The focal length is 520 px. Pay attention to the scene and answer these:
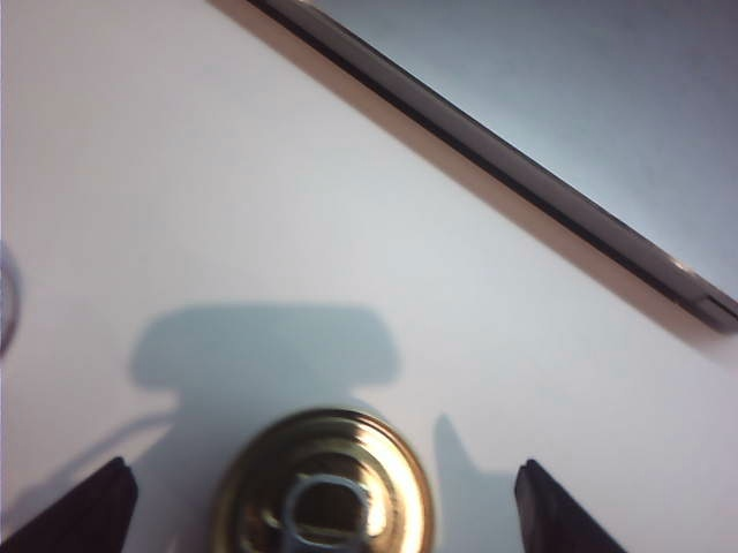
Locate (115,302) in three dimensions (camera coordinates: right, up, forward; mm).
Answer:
(-87, -9, 177)

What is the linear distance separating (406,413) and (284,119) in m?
0.121

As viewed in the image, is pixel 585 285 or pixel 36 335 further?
pixel 585 285

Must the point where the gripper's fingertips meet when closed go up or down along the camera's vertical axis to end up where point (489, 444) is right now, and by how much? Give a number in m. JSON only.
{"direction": "down", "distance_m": 0.019}

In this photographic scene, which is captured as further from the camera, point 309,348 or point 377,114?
point 377,114

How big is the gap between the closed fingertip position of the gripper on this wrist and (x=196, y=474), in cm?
8.4

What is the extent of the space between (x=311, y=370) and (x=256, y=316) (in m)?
0.027

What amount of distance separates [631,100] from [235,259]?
158 millimetres

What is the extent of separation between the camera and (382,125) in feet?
0.687

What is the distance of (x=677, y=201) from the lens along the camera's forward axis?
0.186 m

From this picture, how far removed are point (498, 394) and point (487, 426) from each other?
0.012m

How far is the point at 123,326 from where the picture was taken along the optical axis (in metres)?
0.174

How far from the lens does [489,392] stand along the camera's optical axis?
0.179m

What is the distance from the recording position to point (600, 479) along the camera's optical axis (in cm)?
17.3

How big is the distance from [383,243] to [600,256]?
0.083 m

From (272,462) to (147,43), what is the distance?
0.172 m

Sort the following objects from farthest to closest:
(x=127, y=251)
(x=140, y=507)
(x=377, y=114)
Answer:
1. (x=377, y=114)
2. (x=127, y=251)
3. (x=140, y=507)

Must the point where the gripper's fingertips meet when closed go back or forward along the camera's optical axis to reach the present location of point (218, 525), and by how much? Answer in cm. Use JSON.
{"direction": "forward", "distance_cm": 3.7}

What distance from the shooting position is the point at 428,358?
0.180 meters

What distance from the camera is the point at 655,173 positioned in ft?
0.619

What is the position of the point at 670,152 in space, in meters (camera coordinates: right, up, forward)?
(0.108, 0.045, 0.192)

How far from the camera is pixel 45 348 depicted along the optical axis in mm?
170

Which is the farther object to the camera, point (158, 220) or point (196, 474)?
point (158, 220)

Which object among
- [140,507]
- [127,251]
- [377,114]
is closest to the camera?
[140,507]

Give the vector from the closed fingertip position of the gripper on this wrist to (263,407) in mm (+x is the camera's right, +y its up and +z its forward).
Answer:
(-27, -6, 74)

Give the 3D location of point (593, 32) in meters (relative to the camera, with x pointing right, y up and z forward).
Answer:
(0.086, 0.095, 0.208)

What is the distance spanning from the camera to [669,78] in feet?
0.669
